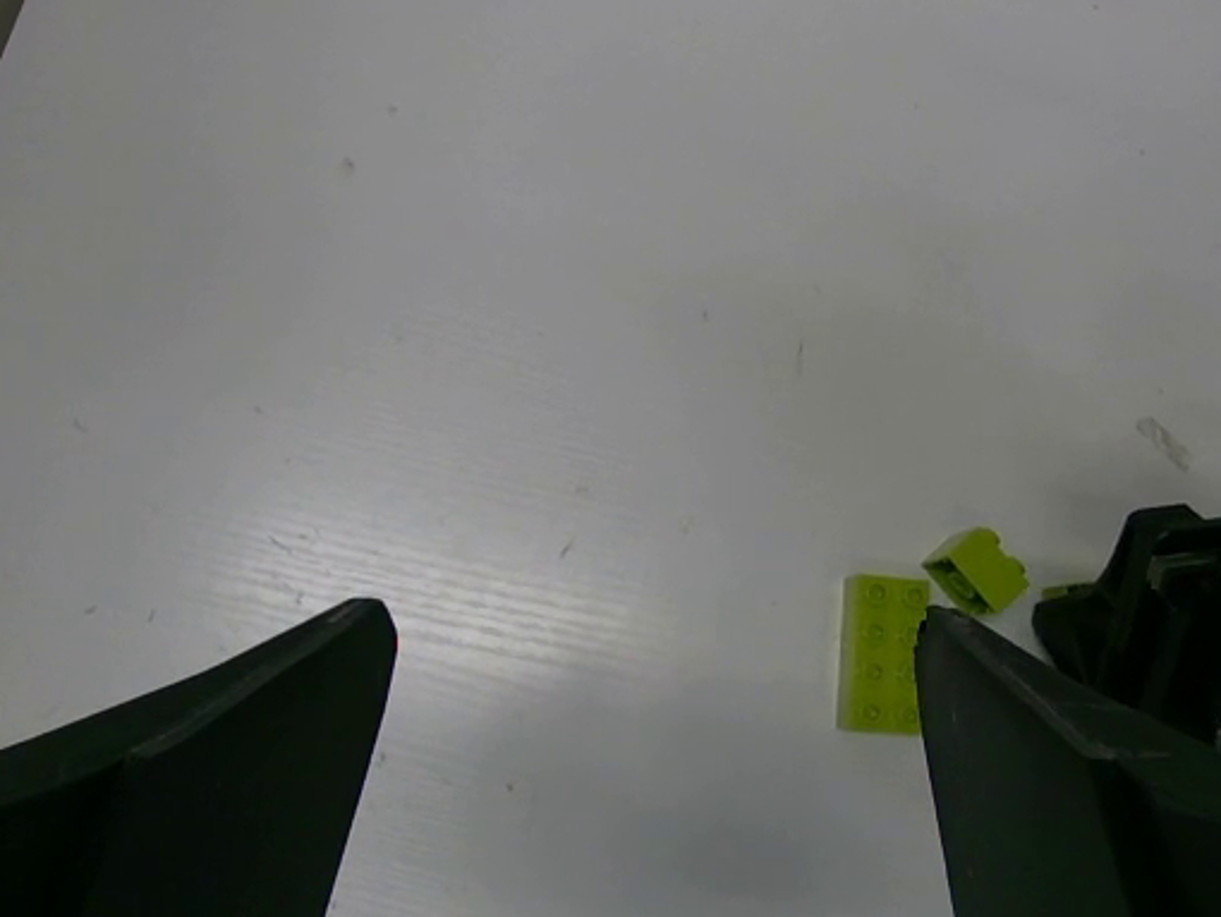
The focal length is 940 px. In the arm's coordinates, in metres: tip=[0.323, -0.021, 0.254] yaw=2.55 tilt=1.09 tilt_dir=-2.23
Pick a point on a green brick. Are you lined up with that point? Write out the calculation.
Green brick: pixel (882, 606)
Spot straight below the gripper: (588, 682)
Offset right in the image ≈ 0.118 m
Offset up in the image ≈ 0.031 m
Image right, in the arm's axes = (cos(yaw), sin(yaw)) = (cos(2.55), sin(2.55)) = (-0.830, 0.558)
Image up, in the arm's axes = (-sin(yaw), cos(yaw)) = (-0.558, -0.830)
Move = offset right × image right + offset up × image up = 0.118 × (-0.830, 0.558) + 0.031 × (-0.558, -0.830) = (-0.115, 0.040) m
New position = tip + move = (0.323, -0.021) + (-0.115, 0.040) = (0.208, 0.019) m
Length of the move = √((-0.115)² + 0.040²) = 0.122 m
Lined up (within 0.02 m)? 0.122 ≥ 0.02, so no
